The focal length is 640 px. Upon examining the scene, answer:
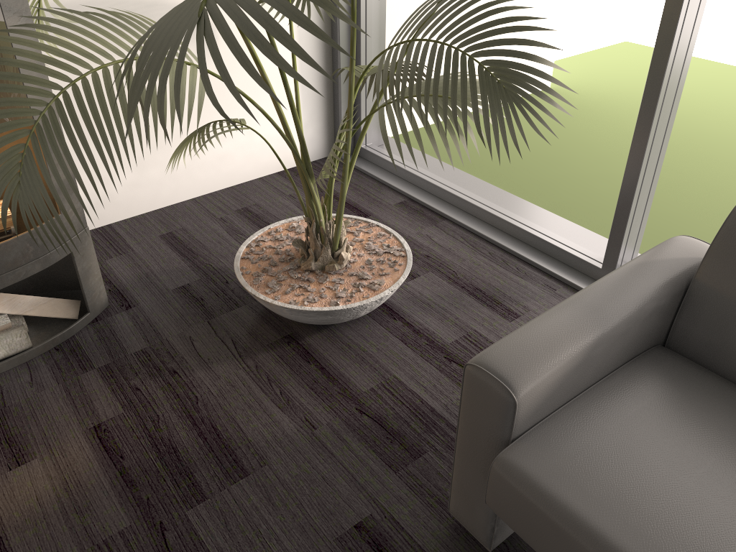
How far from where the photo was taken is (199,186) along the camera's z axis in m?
3.01

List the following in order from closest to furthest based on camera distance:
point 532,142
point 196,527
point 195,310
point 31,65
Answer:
point 31,65
point 196,527
point 195,310
point 532,142

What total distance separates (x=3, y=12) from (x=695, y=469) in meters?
1.95

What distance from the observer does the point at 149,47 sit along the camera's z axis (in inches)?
48.5

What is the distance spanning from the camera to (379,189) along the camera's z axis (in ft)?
10.2

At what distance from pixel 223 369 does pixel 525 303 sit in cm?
109

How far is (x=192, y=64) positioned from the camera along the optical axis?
1.66 metres

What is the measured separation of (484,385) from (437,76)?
706 millimetres

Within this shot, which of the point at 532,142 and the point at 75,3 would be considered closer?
the point at 75,3

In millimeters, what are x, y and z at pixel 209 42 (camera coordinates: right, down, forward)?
(-282, -372, 1133)

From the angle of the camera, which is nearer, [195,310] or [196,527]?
[196,527]

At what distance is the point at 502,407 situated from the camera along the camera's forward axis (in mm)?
1232

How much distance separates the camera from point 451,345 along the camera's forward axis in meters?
2.12

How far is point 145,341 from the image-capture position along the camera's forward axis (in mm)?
2138

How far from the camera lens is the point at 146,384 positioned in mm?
1964

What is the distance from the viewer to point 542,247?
2.57m

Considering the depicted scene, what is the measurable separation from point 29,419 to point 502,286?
163 centimetres

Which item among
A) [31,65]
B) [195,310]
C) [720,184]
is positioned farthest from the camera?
[720,184]

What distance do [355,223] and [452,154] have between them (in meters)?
1.20

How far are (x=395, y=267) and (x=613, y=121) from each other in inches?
92.1

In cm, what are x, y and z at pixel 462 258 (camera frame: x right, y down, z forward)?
(38, 3, 258)

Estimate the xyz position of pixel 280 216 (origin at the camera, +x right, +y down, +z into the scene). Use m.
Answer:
(-0.39, -0.16, 2.86)

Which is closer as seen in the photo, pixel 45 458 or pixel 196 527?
pixel 196 527
